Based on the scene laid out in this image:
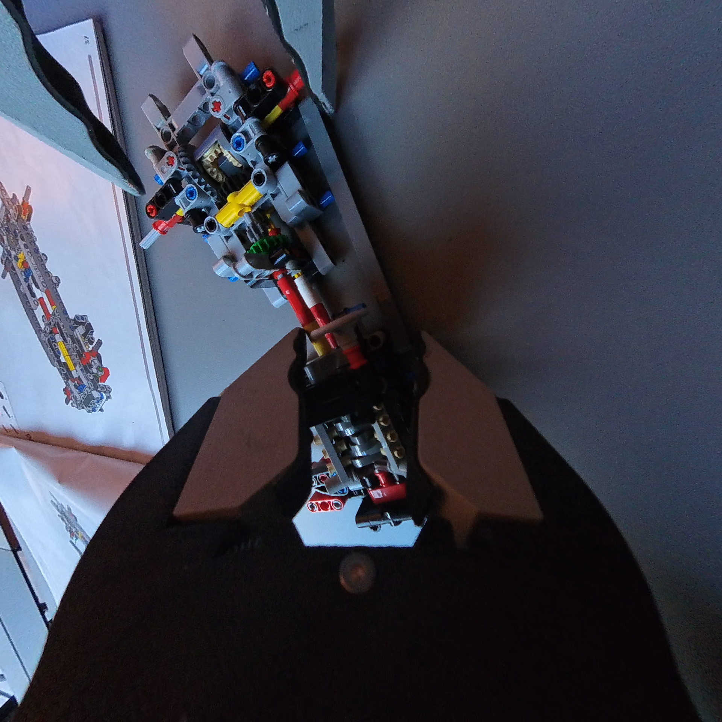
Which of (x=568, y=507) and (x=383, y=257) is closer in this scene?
(x=568, y=507)

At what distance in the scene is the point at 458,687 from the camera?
0.128ft

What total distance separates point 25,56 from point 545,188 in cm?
16.7

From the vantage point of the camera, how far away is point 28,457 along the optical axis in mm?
235

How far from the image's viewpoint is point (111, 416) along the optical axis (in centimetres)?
22.4

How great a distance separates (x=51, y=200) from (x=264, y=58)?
0.159m

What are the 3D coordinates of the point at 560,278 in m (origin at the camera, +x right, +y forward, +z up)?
(0.087, 0.132, 0.036)

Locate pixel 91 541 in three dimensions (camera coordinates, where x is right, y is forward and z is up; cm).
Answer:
(-5.1, 5.7, -3.4)

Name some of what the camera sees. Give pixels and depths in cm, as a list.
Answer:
- open instruction booklet (58, 273): 20.1 cm
- long toy-brick vehicle chassis (250, 187): 13.0 cm

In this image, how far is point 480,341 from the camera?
0.147 m

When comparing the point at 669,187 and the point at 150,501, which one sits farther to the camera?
the point at 669,187

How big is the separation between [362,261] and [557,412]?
11.9cm

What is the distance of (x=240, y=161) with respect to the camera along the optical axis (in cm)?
13.4

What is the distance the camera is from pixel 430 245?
14.2cm

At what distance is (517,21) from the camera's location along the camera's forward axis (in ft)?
0.372

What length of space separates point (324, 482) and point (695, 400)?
0.568ft

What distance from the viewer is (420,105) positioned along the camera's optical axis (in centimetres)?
12.8

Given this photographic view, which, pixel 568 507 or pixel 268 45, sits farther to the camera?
pixel 268 45
